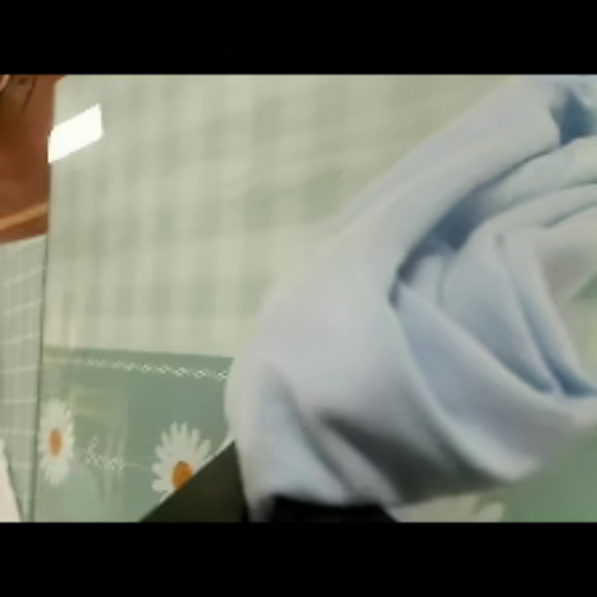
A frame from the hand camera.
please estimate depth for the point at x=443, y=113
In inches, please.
16.4 inches
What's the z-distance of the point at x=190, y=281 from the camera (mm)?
639 millimeters
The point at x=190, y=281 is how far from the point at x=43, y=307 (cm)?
35.6 centimeters
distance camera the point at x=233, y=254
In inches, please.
23.1 inches
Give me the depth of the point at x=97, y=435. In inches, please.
30.6 inches
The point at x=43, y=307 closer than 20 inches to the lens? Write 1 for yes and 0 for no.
0
